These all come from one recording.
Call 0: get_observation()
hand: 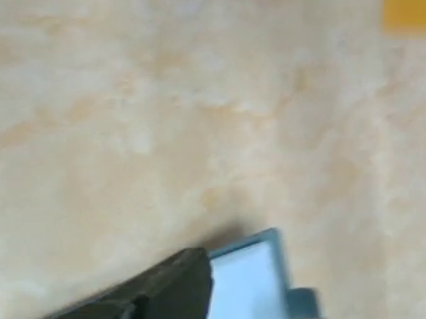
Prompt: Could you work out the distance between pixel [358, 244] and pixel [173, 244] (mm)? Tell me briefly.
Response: approx 174 millimeters

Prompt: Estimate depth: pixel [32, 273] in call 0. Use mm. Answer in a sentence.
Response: It's roughly 289 millimeters from the lens.

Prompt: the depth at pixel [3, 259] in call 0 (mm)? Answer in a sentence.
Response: Pixel [3, 259] in call 0 sits about 282 millimeters away.

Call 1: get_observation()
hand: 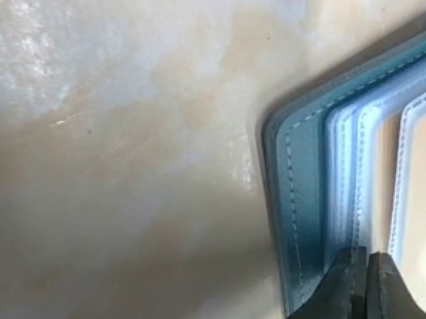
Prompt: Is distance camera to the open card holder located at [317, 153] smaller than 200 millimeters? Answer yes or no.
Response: yes

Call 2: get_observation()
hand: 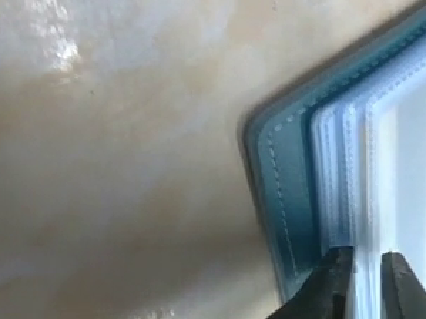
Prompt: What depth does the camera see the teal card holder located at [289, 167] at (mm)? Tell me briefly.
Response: 123 millimeters, roughly.

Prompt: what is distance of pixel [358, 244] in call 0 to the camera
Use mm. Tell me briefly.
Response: Roughly 455 millimeters from the viewpoint.

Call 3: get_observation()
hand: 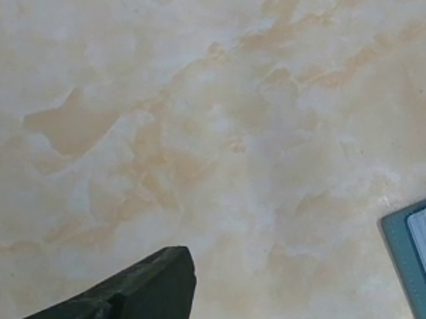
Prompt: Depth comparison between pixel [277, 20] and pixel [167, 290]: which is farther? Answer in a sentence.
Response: It would be pixel [277, 20].

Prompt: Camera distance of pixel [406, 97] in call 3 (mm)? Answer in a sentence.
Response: The camera is 338 millimeters from pixel [406, 97] in call 3.

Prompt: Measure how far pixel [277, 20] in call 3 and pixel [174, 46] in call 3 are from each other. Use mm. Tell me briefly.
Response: roughly 56 millimeters

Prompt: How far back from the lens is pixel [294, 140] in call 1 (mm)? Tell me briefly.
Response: Depth: 116 millimeters.

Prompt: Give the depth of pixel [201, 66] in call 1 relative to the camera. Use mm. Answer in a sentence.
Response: That's 100 millimeters.

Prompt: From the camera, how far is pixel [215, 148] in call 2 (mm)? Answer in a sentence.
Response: Its depth is about 114 millimeters.

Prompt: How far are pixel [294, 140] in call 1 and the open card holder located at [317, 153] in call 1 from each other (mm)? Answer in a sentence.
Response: That's roughly 8 millimeters.

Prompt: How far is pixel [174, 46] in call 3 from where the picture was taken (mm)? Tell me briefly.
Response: Maybe 331 millimeters.

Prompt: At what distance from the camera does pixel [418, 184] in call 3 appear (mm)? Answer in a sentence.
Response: It's about 333 millimeters away.

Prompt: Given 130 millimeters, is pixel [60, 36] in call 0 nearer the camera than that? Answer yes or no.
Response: no

